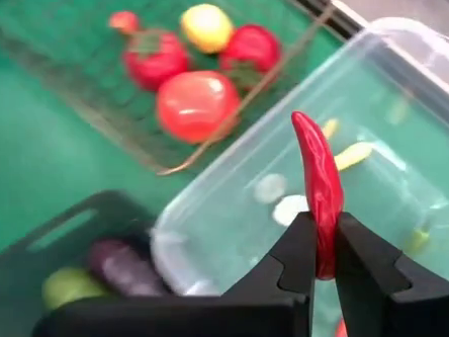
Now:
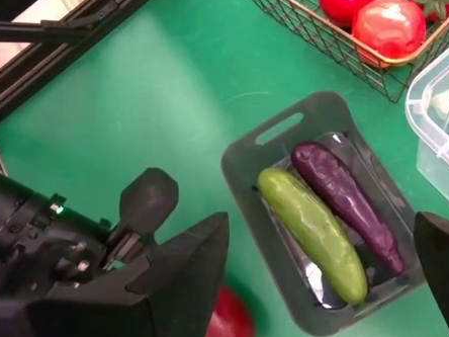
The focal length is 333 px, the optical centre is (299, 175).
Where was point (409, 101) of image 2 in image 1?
[160, 237]
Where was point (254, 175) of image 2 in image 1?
[41, 280]
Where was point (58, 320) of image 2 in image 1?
on the gripper
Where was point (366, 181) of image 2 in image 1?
hidden
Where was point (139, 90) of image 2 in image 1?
out of view
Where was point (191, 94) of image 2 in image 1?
out of view
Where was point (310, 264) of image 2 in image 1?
out of view
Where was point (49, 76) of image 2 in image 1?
out of view
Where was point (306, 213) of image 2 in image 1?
hidden
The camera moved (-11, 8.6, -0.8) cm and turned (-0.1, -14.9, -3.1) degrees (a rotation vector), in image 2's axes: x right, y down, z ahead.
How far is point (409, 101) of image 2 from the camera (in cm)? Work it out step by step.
Match in image 1: (160, 237)
Lens distortion: small
Corrected for the turn = (160, 237) rotated by (0.1, 14.9, 3.1) degrees = (251, 227)
Disparity in x = 251 - 409 = -158 px
Pixels from centre = 251 - 299 = -48 px
Depth = (focal length * move right - pixels from centre * move ahead) / disparity = (333 * (-11) - (-48) * (-0.8)) / (-158) = (-3663 - 38.4) / (-158) = -3701.4 / (-158) = 23.4 cm
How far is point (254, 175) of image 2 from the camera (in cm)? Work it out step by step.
Match in image 1: (41, 280)
Lens distortion: too large to triangulate
Estimated depth ≈ 36.9 cm
